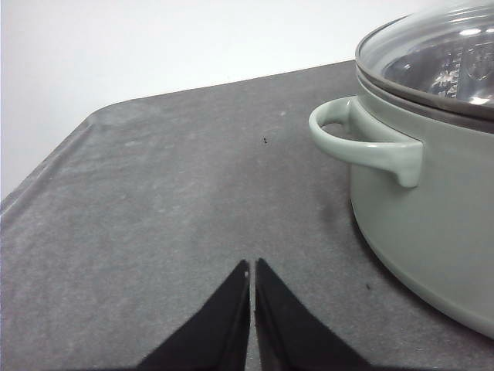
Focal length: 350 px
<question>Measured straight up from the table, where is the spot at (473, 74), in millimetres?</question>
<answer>roughly 98 millimeters</answer>
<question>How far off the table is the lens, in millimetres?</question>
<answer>roughly 212 millimeters</answer>
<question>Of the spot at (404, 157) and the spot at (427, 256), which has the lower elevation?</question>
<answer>the spot at (427, 256)</answer>
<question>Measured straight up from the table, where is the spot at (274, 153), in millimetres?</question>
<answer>roughly 0 millimeters</answer>
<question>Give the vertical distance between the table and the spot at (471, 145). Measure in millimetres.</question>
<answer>roughly 132 millimeters</answer>
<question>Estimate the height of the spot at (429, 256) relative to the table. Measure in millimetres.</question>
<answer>roughly 63 millimeters</answer>
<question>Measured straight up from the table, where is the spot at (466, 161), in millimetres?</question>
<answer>roughly 124 millimeters</answer>
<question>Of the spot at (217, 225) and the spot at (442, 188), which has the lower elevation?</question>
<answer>the spot at (217, 225)</answer>
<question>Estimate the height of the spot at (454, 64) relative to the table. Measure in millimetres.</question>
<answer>roughly 109 millimeters</answer>
